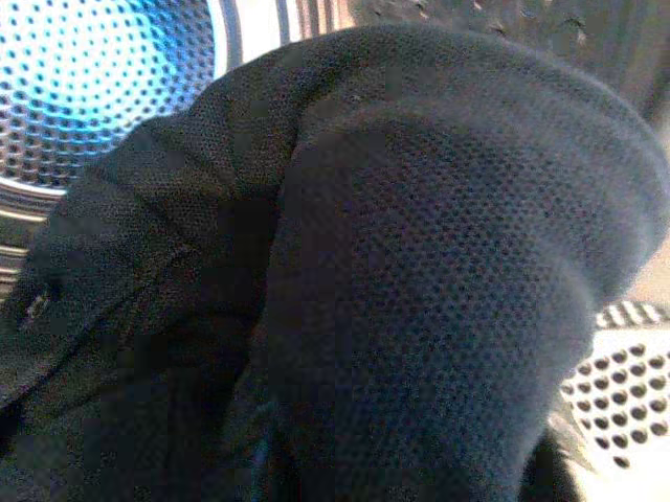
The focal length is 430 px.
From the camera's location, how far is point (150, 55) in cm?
45.8

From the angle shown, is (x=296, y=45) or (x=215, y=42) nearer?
(x=296, y=45)

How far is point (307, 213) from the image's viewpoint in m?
0.061

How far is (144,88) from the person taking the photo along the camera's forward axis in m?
0.462

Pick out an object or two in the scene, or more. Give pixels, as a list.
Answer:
- dark mesh cloth (418, 293)

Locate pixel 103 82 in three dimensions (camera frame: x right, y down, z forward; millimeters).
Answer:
(-247, -176, 441)

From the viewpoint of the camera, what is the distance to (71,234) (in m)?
0.086

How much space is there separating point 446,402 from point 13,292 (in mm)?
90

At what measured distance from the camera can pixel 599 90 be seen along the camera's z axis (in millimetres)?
62

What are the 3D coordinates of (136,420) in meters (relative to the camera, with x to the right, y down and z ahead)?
(-0.034, 0.028, 0.070)

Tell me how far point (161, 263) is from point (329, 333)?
0.044 m

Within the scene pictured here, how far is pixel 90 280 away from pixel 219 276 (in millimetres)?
27

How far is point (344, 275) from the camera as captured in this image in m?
0.055

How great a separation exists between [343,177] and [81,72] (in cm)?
48.7

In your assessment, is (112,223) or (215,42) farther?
(215,42)

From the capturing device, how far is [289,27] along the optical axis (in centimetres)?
47.1

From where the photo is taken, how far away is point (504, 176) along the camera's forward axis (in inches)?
2.08

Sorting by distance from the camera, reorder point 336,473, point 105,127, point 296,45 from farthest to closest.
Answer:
point 105,127 > point 296,45 > point 336,473
